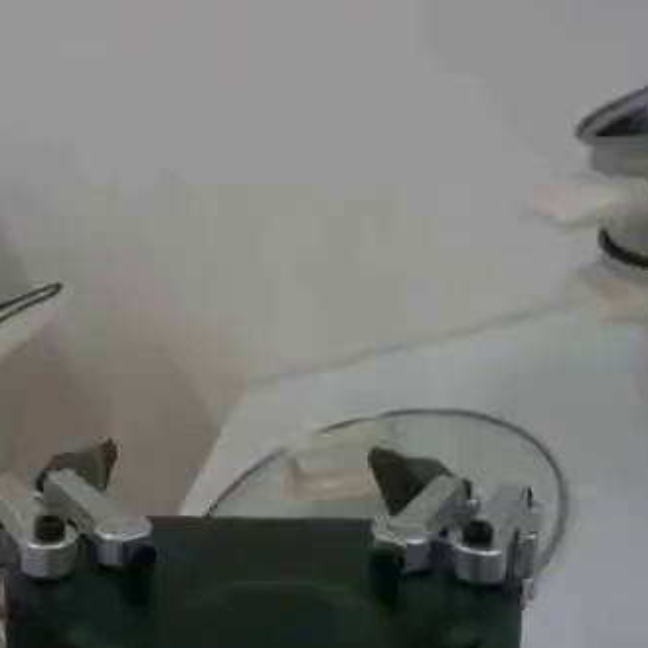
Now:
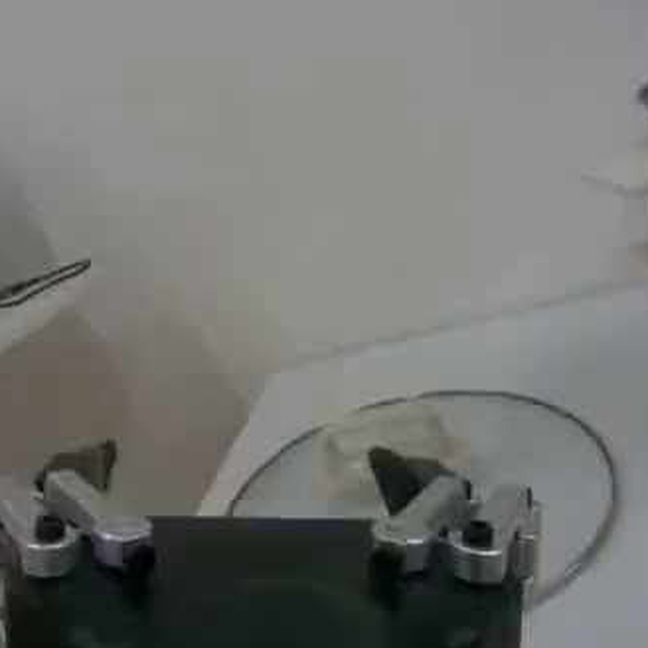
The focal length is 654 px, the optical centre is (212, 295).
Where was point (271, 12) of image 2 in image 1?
[237, 40]
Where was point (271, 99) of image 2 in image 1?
[238, 124]
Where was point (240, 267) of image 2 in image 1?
[210, 288]
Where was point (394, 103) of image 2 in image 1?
[356, 128]
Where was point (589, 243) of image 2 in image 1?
[546, 263]
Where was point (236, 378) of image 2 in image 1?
[208, 397]
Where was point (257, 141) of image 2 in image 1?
[225, 164]
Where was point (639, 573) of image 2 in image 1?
[586, 587]
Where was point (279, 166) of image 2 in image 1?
[247, 189]
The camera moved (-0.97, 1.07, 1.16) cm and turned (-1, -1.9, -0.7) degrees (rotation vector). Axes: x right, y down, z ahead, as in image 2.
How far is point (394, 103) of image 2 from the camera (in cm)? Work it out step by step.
In image 1: (356, 128)
Lens distortion: small
Corrected for the turn = (356, 128) rotated by (1, 1.9, 0.7) degrees = (382, 116)
Disparity in y = 116 − 103 = 13 px
Pixels from centre = 116 − 295 = -179 px
Depth = (focal length × move down − pixels from centre × move ahead) / disparity = (654 × 1.07 − (-179) × 1.16) / 13 = (699.78 − (-207.64)) / 13 = 907.42 / 13 = 69.8 cm
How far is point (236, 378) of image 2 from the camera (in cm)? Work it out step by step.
In image 1: (208, 397)
Lens distortion: small
Corrected for the turn = (208, 397) rotated by (1, 1.9, 0.7) degrees = (229, 385)
Disparity in x = 229 − 236 = -7 px, too small to triangulate
Estimated depth ≈ 87.8 cm
